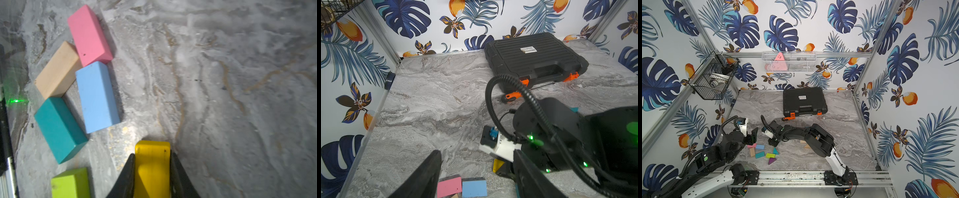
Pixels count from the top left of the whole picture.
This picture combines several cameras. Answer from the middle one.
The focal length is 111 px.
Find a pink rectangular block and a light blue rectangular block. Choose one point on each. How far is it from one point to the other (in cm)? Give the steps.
Pink rectangular block: pixel (449, 186), depth ≈ 27.7 cm
Light blue rectangular block: pixel (474, 187), depth ≈ 27.3 cm
Difference in the image plane ≈ 6.3 cm
Depth difference = 27.7 - 27.3 = 0.4 cm
Straight-line distance = √(difference in the image plane² + depth difference²) = √(6.3² + 0.4²) = 6.3 cm
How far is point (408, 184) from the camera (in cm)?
6.1
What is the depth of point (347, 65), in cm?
37.1
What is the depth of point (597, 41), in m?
0.682
